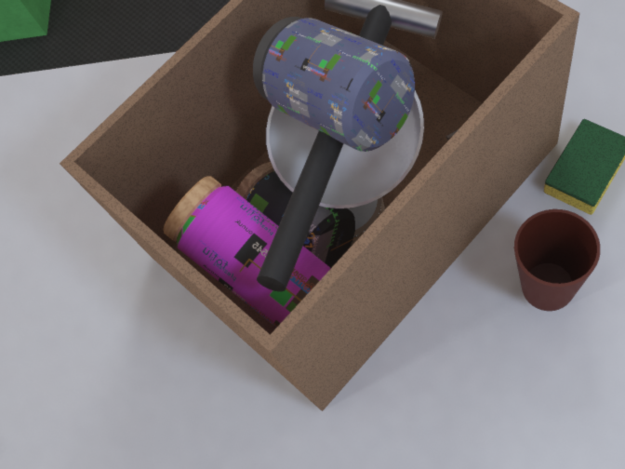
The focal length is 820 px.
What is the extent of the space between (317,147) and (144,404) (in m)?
0.34

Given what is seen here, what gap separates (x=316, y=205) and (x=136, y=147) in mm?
193

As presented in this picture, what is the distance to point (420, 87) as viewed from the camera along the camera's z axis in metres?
0.93

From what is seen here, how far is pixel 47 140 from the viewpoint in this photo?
3.281 ft

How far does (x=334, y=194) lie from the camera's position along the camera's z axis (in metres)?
0.78

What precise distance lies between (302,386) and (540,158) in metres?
0.36

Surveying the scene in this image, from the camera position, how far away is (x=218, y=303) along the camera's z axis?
63.1 centimetres

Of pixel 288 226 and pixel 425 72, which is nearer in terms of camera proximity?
pixel 288 226

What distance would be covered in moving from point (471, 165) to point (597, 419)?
0.27 metres

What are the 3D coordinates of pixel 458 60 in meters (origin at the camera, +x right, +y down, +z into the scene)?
(0.156, -0.187, 0.871)

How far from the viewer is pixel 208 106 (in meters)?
0.80

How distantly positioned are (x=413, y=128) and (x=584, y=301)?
24.3cm

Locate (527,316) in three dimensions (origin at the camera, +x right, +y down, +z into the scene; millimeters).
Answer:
(214, 82, 804)

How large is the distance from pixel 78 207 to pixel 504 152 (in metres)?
0.49

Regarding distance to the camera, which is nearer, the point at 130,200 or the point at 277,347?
the point at 277,347

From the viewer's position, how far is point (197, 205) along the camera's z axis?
70.7 cm

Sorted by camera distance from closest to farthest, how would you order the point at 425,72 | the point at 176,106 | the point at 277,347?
1. the point at 277,347
2. the point at 176,106
3. the point at 425,72

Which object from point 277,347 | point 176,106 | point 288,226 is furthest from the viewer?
point 176,106

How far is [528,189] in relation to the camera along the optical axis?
85.8cm

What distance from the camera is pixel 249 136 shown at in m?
0.89

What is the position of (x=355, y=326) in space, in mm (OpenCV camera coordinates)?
(38, 81, 723)

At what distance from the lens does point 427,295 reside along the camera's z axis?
0.83 meters
